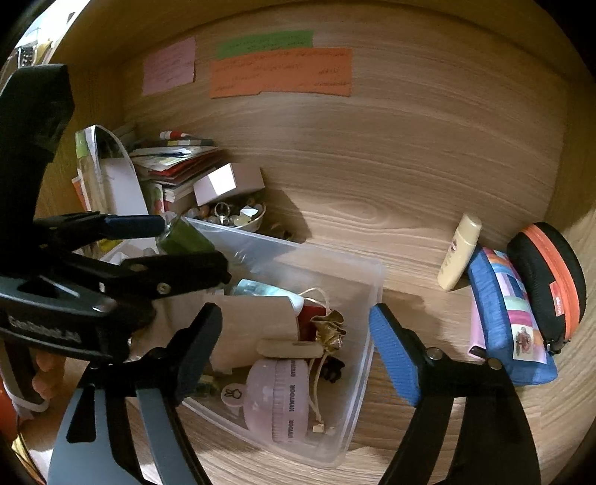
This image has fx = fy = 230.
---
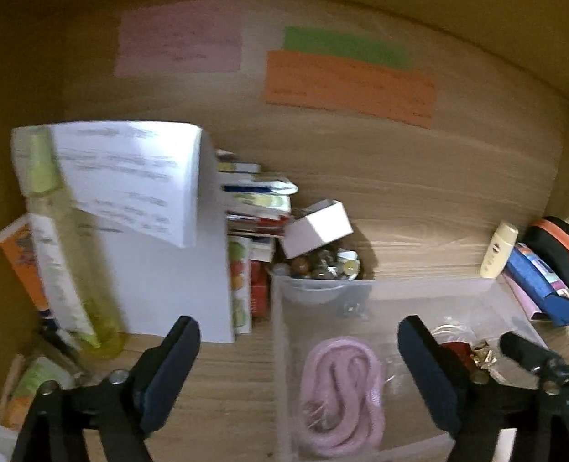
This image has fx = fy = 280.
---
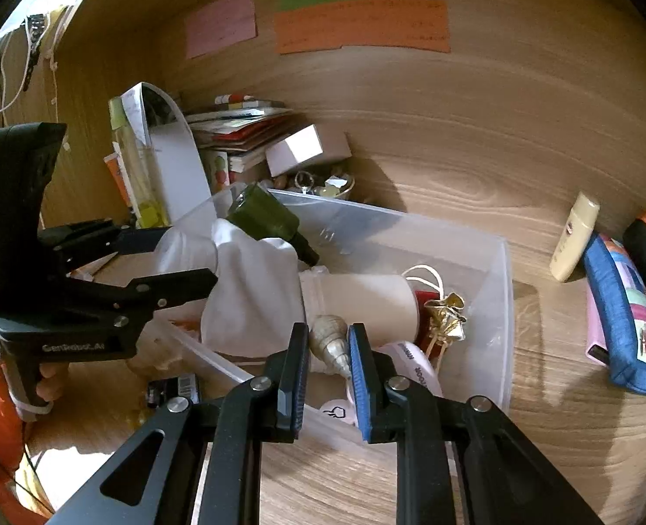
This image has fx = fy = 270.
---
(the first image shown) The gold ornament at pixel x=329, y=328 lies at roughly 7.0 inches from the camera.
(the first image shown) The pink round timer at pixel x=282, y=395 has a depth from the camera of 4.3 inches.
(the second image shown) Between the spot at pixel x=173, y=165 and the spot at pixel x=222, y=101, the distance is 7.0 inches.
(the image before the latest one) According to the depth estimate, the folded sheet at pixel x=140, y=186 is 5.7 inches from the camera.
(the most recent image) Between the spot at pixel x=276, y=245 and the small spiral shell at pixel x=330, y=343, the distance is 3.4 inches.
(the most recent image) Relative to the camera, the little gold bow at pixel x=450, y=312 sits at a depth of 6.5 inches.
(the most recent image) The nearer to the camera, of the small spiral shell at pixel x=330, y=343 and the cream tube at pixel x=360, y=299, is the small spiral shell.
